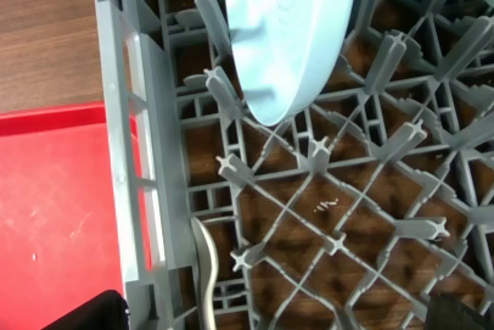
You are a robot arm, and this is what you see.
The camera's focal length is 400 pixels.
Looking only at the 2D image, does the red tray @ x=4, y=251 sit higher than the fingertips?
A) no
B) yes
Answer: B)
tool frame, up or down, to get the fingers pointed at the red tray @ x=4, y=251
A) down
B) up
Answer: A)
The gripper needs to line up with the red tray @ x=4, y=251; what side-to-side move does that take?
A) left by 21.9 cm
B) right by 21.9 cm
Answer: A)
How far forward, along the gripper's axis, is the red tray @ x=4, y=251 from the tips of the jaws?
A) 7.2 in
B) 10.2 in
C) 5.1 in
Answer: A)
